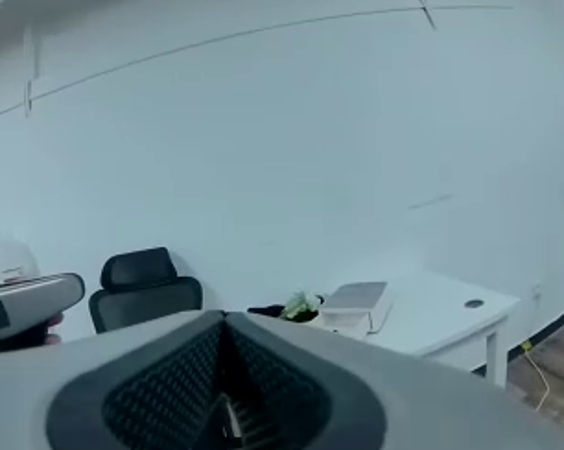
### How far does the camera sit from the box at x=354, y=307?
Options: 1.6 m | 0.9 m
0.9 m

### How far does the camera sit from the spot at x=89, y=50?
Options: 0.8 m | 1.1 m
1.1 m

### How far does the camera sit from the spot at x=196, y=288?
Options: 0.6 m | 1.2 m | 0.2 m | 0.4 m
1.2 m

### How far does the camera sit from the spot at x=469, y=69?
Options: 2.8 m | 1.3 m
1.3 m

